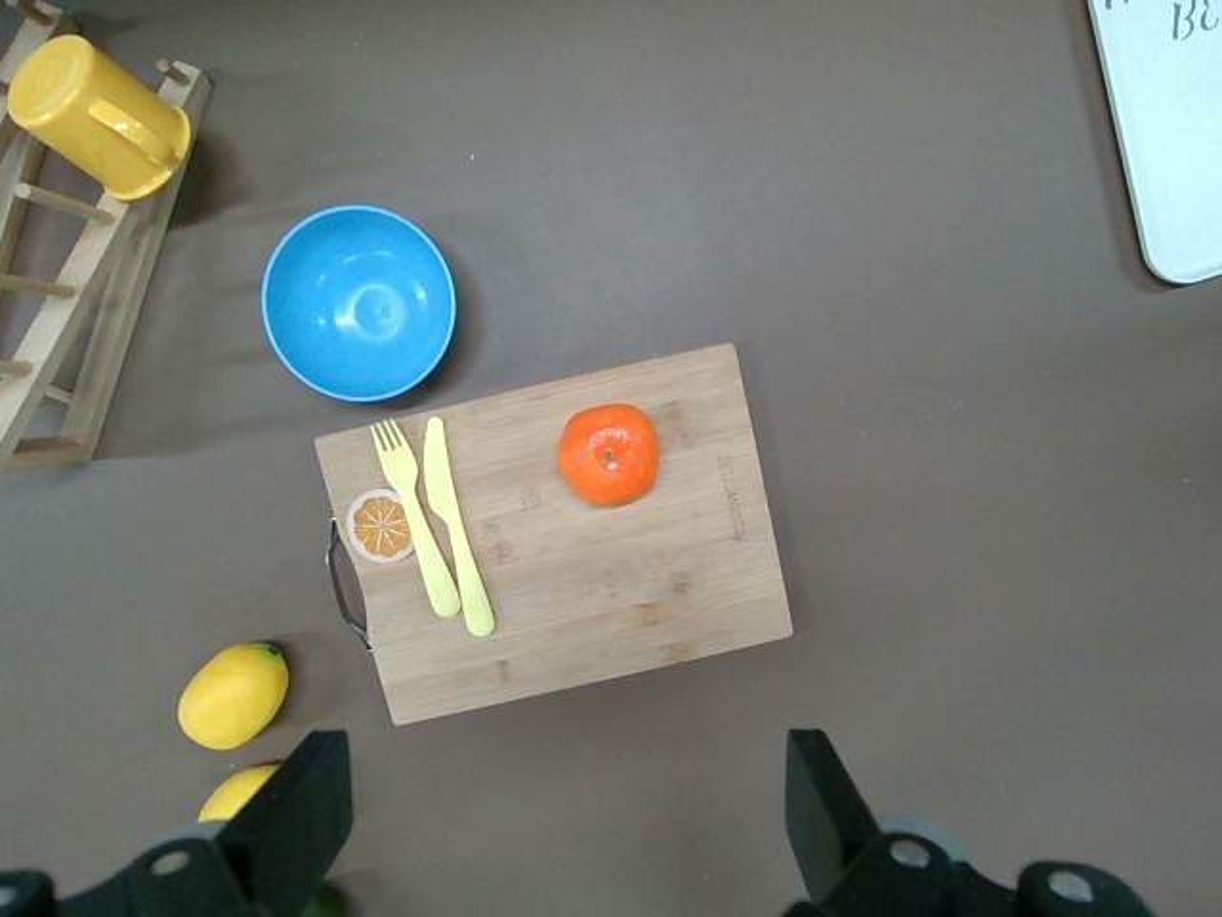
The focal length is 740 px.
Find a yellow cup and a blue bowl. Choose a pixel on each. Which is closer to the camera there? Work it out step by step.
Yellow cup: pixel (73, 96), depth: about 43.2 cm
Blue bowl: pixel (358, 287), depth: about 55.2 cm
Compare the depths: 43.2 < 55.2
Closer: yellow cup
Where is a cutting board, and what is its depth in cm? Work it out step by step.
Position in the image: (659, 581)
Edge pixels: (358, 580), (764, 489)
Size in pixels = sqrt((764 - 358)^2 + (580 - 489)^2) = 416 px
True size: about 32.4 cm
Distance from the camera = focal length * true size / size in pixels = 740 * 32.4 / 416 = 57.6 cm
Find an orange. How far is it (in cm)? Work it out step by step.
Position in the image: (608, 440)
Edge pixels: (609, 405), (609, 505)
Size in pixels = 505 - 405 = 100 px
True size: about 7.1 cm
Distance from the camera = focal length * true size / size in pixels = 740 * 7.1 / 100 = 52.5 cm
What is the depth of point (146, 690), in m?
0.593
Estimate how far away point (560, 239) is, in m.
0.566
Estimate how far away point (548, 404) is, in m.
0.567
